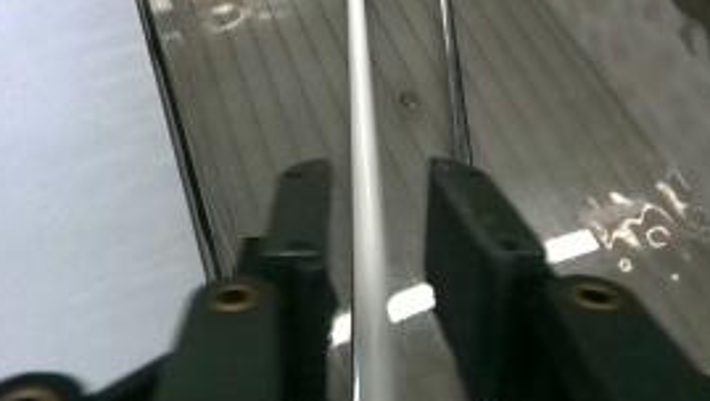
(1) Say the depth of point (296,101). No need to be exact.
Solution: Looks like 0.22 meters.
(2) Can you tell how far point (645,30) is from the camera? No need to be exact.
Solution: I'd say 0.19 meters.
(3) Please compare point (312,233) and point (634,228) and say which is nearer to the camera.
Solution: The nearer one is point (312,233).
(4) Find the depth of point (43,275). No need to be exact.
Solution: That's 0.19 meters.
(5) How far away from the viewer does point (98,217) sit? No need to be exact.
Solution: The camera is 0.20 meters from point (98,217).
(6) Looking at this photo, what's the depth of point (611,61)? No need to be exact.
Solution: 0.21 meters from the camera.
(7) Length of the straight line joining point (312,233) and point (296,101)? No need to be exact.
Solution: Best guess: 0.14 meters.
